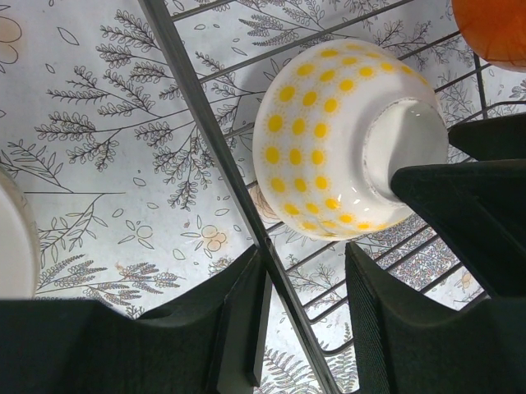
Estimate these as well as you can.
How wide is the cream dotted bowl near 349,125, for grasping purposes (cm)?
7.6
